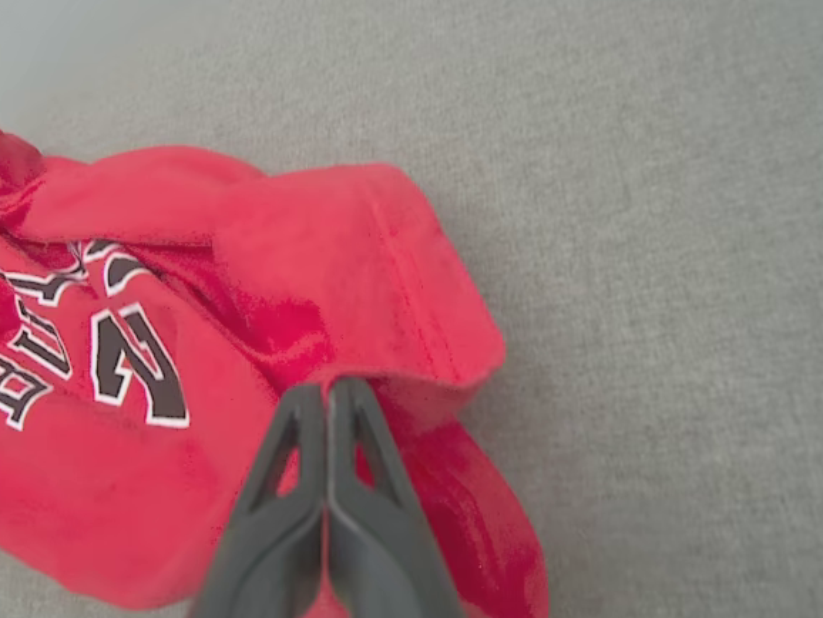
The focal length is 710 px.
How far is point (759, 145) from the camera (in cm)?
18.7
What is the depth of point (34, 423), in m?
0.26
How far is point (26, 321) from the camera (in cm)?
30.2
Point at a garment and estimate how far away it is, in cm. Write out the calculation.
Location: (32, 406)
Edges: (82, 591), (125, 153)
Size in pixels = √((125 - 82)² + (591 - 153)²) = 440 px
True size ≈ 15.3 cm
Distance = focal length × true size / size in pixels = 710 × 15.3 / 440 = 24.7 cm
